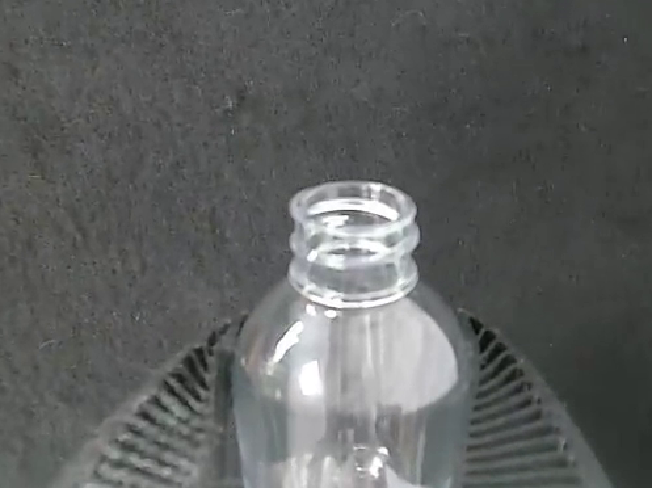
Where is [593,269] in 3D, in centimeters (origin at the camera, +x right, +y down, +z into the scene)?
(9.9, 0.9, 21.8)

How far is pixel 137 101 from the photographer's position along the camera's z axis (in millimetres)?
222

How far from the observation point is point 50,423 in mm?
227

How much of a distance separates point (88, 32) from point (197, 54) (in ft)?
0.133

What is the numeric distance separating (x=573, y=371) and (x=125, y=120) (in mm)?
190

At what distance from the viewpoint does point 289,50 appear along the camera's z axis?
220mm

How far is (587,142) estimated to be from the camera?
21.7cm

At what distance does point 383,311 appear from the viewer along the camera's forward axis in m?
0.107

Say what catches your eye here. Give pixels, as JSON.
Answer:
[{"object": "uncapped clear bottle", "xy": [350, 325]}]

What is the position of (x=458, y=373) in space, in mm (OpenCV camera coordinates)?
(24, 24, 109)

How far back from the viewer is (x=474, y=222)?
21.9cm

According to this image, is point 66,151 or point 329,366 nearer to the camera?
point 329,366

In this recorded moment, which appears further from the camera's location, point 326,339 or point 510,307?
point 510,307

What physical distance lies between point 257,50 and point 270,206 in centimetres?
5.7

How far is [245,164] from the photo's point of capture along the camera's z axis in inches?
8.71

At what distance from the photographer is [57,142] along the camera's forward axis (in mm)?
223
